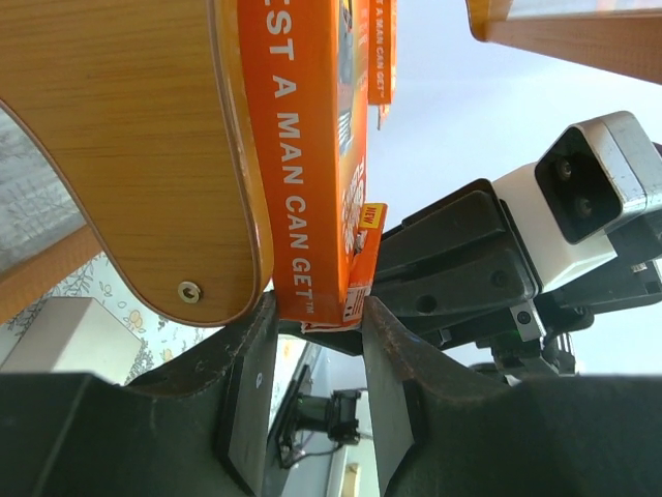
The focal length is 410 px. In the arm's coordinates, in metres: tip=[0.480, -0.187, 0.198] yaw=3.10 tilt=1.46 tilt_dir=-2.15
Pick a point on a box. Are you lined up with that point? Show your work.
Box: at (74, 335)
Going straight down, the gripper lands at: (319, 301)
Offset right in the picture ≈ 0.041 m (measured in the arm's xy plane; from this camera angle, the point appears left of the landing spot)
Offset up in the picture ≈ -0.017 m
Picture right, in the arm's axes = (cos(yaw), sin(yaw)) = (cos(3.10), sin(3.10)) = (-0.999, 0.042)
Picture up, in the arm's axes = (-sin(yaw), cos(yaw)) = (-0.042, -0.999)
Move = offset right × picture right + offset up × picture up = 0.041 × (-0.999, 0.042) + (-0.017) × (-0.042, -0.999) = (-0.040, 0.019) m
Target = tip + move = (0.480, -0.187) + (-0.040, 0.019) = (0.440, -0.168) m
Length of the move = √((-0.040)² + 0.019²) = 0.044 m
Lined up (within 0.02 m)? 0.044 ≥ 0.02, so no
